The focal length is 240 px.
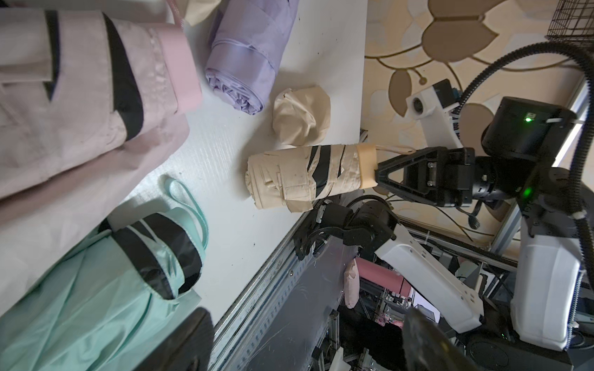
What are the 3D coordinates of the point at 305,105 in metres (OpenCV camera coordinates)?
(0.011, -0.091, 0.288)

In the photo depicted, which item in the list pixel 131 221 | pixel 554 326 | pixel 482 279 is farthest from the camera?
pixel 482 279

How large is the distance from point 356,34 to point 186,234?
0.46 metres

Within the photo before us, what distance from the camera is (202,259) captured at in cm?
21.0

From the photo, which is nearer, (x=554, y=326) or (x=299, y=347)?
(x=554, y=326)

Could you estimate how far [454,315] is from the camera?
15.10 inches

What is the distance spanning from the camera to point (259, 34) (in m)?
0.20

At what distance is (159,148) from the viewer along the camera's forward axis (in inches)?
6.72

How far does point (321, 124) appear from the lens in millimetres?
322

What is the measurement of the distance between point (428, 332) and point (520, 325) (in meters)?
0.41

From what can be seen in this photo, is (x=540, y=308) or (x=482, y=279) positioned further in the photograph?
(x=482, y=279)

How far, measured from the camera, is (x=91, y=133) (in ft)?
0.40

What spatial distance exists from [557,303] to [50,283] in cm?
51.6

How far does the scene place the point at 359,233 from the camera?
424 millimetres

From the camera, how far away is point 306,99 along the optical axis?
29.1 centimetres

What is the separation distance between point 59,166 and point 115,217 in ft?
0.24

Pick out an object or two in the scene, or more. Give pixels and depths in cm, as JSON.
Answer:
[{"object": "beige sleeve", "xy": [300, 119], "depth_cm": 29.2}]

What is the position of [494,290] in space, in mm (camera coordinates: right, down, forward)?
(553, 277, 630)
